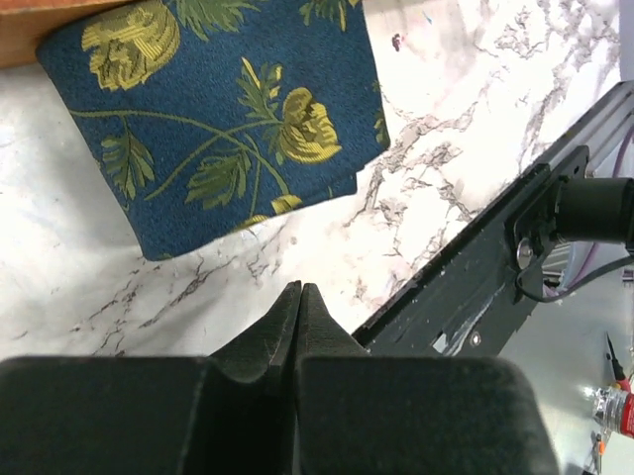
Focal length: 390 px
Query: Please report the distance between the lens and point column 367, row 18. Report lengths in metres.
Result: 0.207 m
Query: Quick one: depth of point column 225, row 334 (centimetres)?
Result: 17.3 cm
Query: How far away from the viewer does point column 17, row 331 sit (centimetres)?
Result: 12.3 cm
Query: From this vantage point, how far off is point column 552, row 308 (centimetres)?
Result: 43.5 cm
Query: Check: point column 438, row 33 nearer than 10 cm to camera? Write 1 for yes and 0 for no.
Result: 0
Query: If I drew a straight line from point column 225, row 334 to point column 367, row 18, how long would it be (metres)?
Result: 0.179 m
